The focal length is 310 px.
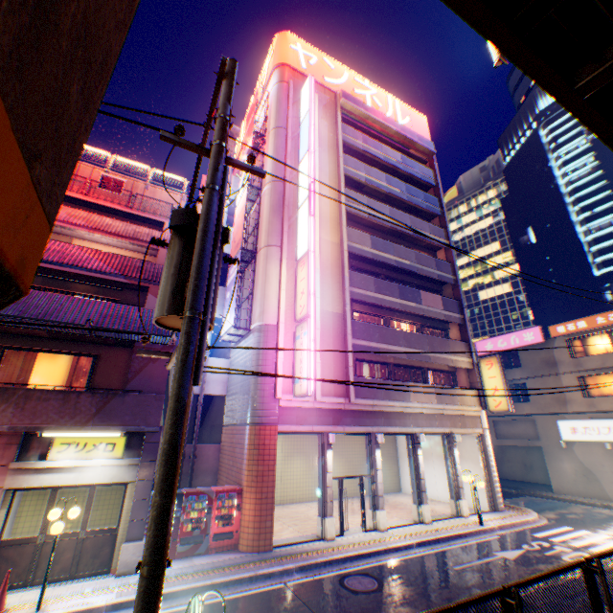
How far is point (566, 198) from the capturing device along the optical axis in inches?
2037

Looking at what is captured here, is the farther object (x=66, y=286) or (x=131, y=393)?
(x=66, y=286)

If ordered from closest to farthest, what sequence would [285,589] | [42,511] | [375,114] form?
[285,589], [42,511], [375,114]

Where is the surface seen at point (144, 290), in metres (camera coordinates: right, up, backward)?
(-7.82, 0.76, -14.76)

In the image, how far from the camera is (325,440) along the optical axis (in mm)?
14391

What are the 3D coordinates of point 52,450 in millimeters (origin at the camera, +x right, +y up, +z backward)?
(-8128, -4608, -9797)

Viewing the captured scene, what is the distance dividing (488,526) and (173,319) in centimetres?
1849

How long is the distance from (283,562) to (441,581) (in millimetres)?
5166

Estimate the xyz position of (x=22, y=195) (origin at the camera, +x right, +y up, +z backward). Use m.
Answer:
(-1.00, 0.39, -1.08)

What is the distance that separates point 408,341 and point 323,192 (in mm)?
10869

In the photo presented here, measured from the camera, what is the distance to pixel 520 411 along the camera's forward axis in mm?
26844

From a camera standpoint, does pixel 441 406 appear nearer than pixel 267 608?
No

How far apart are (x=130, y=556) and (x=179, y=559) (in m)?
1.78

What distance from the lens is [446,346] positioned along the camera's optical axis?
66.3 ft

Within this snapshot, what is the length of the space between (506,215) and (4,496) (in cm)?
7469

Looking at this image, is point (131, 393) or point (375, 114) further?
point (375, 114)

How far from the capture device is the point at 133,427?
10.3 meters

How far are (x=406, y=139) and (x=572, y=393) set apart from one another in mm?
24432

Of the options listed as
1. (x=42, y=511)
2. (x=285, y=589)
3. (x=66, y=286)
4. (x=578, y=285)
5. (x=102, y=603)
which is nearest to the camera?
(x=102, y=603)

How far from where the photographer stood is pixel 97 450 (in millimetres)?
10320

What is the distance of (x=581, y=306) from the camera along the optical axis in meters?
47.2

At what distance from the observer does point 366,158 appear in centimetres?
2450

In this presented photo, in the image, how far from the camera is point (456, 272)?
76.6 feet
